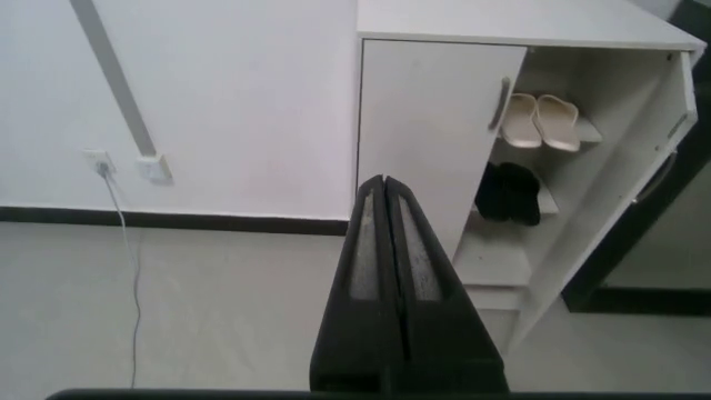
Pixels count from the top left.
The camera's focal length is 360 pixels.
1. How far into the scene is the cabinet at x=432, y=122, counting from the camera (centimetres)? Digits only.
58.9
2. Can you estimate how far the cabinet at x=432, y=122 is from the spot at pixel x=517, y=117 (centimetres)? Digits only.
21.4
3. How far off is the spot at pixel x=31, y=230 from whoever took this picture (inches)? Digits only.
45.5
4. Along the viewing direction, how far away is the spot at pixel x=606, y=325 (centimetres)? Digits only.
101.7
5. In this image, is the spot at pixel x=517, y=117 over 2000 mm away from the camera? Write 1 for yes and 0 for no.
0
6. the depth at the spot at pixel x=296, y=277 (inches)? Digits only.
42.4
